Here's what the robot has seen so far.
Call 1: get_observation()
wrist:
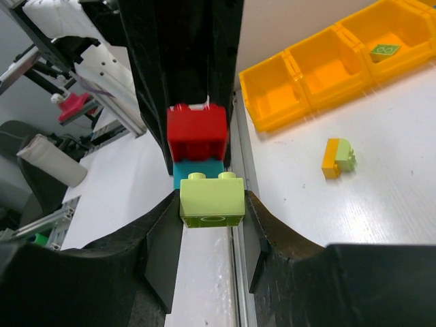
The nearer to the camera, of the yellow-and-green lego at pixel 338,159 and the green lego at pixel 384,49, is the yellow-and-green lego.
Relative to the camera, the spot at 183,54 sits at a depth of 20.8 centimeters.
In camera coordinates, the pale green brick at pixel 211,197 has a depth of 13.1 centimeters.
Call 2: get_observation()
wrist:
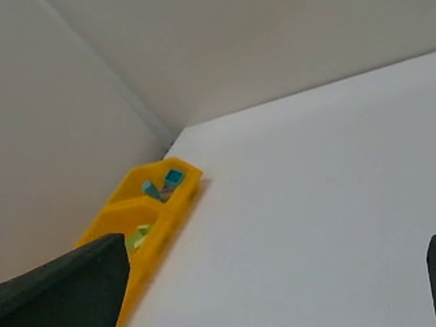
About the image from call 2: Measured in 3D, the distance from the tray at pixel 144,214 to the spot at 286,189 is 28.9 centimeters.
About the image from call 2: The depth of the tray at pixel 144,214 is 103.1 centimeters.
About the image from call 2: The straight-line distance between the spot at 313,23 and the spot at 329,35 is 4.0 centimeters.
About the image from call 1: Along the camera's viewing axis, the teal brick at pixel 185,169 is 16.5 centimeters out.
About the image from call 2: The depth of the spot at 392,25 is 95.4 centimeters.
